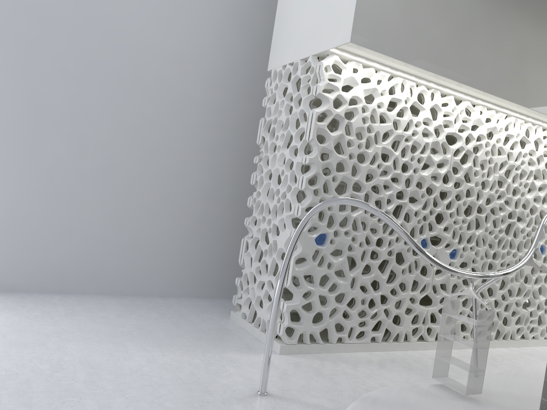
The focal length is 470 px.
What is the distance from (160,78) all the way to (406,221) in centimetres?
365

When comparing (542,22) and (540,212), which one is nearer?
(542,22)

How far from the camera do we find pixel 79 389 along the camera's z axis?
3375 millimetres

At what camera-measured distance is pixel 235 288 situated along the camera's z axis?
703cm

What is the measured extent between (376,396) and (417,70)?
11.0 feet

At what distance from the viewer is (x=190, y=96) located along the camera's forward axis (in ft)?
21.2

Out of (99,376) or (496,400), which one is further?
(496,400)

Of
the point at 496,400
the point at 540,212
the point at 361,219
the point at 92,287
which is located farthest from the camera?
the point at 540,212

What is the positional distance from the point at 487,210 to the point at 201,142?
3.92m

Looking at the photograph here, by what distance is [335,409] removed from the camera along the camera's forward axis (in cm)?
370

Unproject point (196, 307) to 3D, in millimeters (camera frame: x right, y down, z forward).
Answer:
(-1006, 1343, 6219)

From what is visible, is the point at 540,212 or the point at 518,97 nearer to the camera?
the point at 518,97

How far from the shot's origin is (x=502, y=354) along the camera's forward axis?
20.3 ft

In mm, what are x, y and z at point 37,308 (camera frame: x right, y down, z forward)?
(-2561, 1120, 5132)

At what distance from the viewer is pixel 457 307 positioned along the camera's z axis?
14.0 ft

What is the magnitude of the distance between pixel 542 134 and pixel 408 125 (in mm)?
2415

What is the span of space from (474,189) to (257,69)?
342 centimetres

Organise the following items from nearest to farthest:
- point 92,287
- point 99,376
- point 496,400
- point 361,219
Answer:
point 99,376 < point 496,400 < point 361,219 < point 92,287

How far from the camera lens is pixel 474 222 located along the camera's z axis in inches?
239

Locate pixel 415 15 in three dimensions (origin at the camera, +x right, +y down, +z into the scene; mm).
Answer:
(1429, -1913, 4772)

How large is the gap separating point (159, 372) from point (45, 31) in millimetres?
4187

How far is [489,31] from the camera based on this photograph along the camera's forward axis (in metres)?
5.31

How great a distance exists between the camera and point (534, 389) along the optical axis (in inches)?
175
